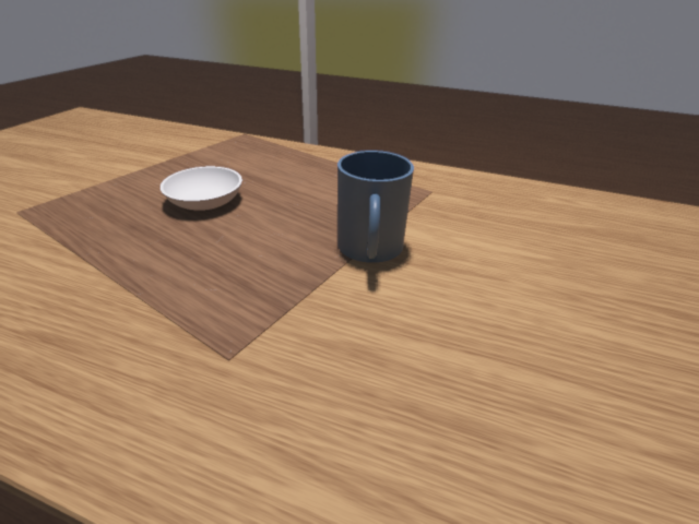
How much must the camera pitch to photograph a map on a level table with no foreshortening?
Roughly 53 degrees
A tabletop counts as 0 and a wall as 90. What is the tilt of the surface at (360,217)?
Roughly 90 degrees
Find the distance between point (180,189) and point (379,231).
Roughly 295 mm
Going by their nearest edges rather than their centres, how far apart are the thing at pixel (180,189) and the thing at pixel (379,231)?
Roughly 145 mm
